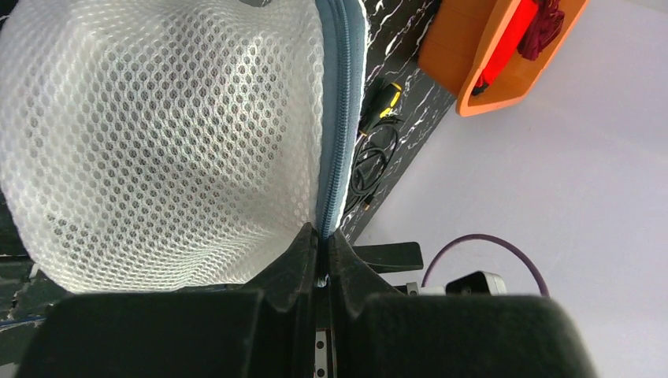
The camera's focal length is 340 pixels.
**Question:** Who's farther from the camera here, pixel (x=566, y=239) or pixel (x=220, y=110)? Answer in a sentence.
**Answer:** From the camera's viewpoint, the farther of pixel (x=566, y=239) and pixel (x=220, y=110) is pixel (x=566, y=239).

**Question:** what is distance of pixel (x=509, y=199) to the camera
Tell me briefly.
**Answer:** Pixel (x=509, y=199) is at a depth of 28.5 inches.

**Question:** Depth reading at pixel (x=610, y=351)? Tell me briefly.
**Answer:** The scene depth at pixel (x=610, y=351) is 24.4 inches.

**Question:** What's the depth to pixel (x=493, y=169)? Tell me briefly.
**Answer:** Pixel (x=493, y=169) is at a depth of 29.2 inches.

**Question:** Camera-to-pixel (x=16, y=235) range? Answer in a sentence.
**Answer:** From the viewpoint of this photo, pixel (x=16, y=235) is 9.6 inches away.

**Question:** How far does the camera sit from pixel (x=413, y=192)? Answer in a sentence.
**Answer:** From where the picture was taken, pixel (x=413, y=192) is about 32.0 inches away.

